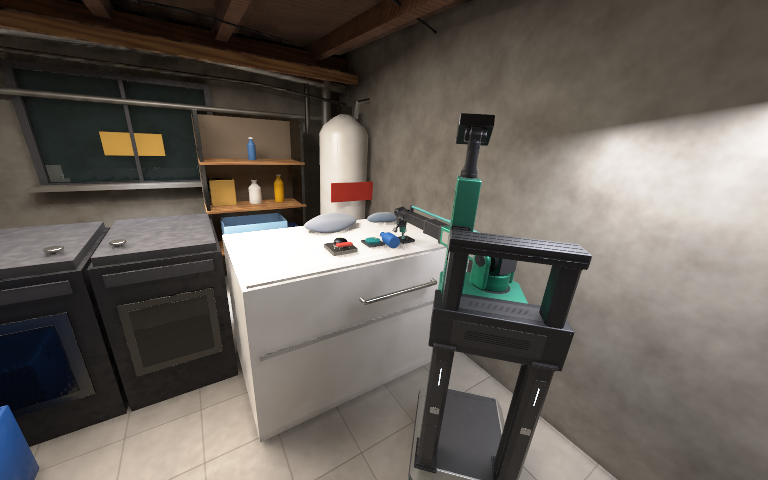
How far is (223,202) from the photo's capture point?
2.927 metres

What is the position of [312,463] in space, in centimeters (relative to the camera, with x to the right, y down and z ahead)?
(-37.6, 117.5, 153.3)

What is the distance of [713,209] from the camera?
1.131 meters

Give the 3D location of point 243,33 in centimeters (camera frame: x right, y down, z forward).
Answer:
(-138.7, -203.9, 287.9)

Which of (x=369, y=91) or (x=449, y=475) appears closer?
(x=449, y=475)

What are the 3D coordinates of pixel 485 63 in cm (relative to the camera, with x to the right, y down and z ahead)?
(65.1, -113.1, 186.9)

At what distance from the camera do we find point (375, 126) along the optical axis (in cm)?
303.0

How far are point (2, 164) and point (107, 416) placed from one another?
2291mm

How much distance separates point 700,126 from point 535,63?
81.9cm

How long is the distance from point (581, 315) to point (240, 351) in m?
2.115

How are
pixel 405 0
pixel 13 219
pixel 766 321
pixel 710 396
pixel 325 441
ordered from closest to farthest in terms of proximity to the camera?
pixel 766 321 → pixel 710 396 → pixel 325 441 → pixel 405 0 → pixel 13 219

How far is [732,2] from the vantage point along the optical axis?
1.027 metres

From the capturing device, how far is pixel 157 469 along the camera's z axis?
1.462 meters

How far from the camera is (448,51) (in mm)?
2104

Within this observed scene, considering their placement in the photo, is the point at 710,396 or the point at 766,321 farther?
the point at 710,396

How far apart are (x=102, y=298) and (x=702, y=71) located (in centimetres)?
283.6

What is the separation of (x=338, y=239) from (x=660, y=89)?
65.22 inches

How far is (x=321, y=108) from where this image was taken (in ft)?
11.288

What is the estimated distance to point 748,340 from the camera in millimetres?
1102

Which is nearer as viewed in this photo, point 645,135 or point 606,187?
point 645,135

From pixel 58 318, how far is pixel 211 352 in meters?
0.741

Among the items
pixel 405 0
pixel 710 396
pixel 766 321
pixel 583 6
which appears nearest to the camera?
pixel 766 321

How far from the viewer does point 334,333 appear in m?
1.648
